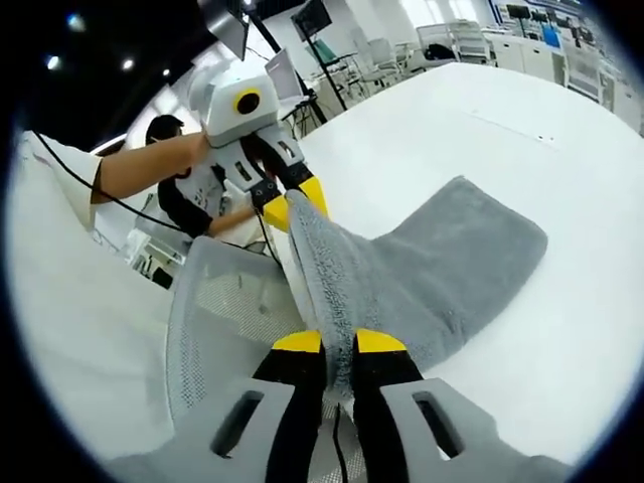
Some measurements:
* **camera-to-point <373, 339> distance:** 94 millimetres
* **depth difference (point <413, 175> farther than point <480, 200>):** 112 millimetres
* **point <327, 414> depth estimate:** 195 millimetres
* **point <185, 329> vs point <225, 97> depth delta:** 79 millimetres
